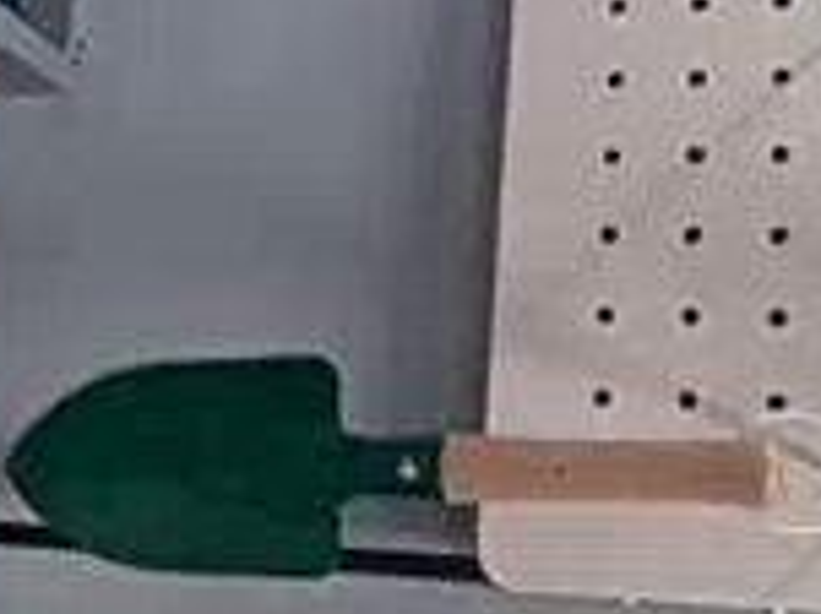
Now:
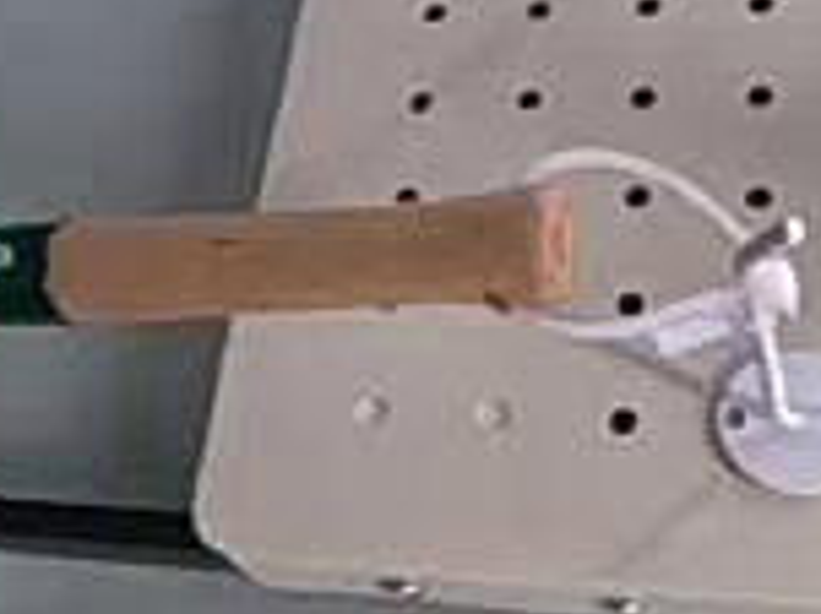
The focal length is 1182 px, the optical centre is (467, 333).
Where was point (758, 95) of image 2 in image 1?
out of view
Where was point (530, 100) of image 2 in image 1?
[693, 235]
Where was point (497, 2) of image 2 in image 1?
[661, 147]
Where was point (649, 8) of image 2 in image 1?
[781, 156]
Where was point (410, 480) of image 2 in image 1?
[628, 535]
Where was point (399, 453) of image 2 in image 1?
[619, 515]
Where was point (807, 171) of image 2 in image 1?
out of view
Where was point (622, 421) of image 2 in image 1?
hidden
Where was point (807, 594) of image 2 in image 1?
out of view
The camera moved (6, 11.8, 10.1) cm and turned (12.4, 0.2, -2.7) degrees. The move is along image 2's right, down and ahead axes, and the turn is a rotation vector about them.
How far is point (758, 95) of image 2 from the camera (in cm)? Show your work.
In image 1: out of view, so can't triangulate
Depth by eye ≈ 29.5 cm
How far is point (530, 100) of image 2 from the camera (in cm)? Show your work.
In image 1: (693, 235)
Lens distortion: small
Corrected for the turn = (693, 235) rotated by (-12.4, -0.2, 2.7) degrees = (688, 503)
Parallax in y = 503 - 100 = 403 px
Pixels from centre = 503 - 333 = 170 px
Depth = (focal length · move down - pixels from centre · move ahead) / parallax = (1182 · 11.8 - 170 · 10.1) / 403 = (13947.6 - 1717) / 403 = 12230.6 / 403 = 30.3 cm
